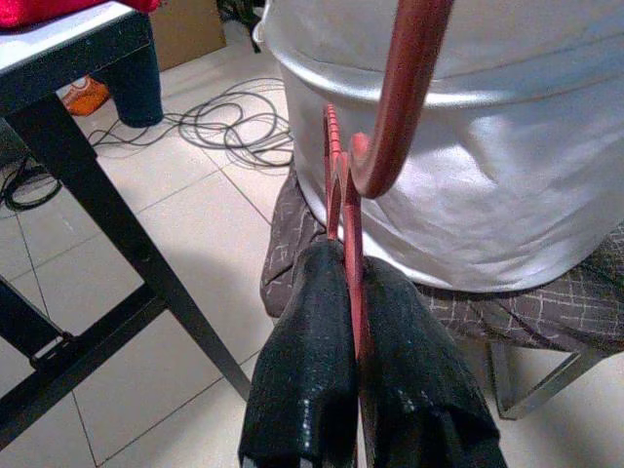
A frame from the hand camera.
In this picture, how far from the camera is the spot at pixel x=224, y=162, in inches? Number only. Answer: 48
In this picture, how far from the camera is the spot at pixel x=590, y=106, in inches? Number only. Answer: 9
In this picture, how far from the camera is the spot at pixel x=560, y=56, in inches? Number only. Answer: 8
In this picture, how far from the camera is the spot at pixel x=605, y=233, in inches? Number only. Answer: 15
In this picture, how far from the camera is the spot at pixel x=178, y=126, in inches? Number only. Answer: 53
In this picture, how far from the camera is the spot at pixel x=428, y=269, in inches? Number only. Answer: 15
